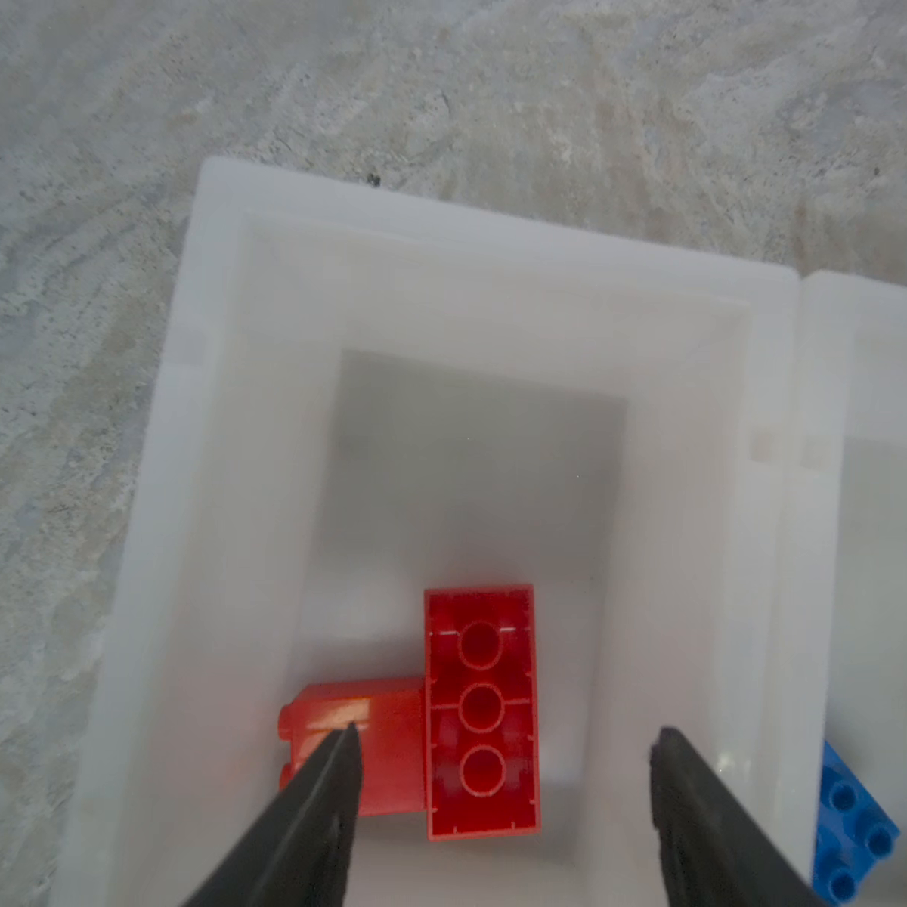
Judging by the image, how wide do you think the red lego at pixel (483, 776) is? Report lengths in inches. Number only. 1.2
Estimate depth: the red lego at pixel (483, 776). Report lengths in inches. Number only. 5.6
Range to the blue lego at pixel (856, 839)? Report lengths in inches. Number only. 5.8
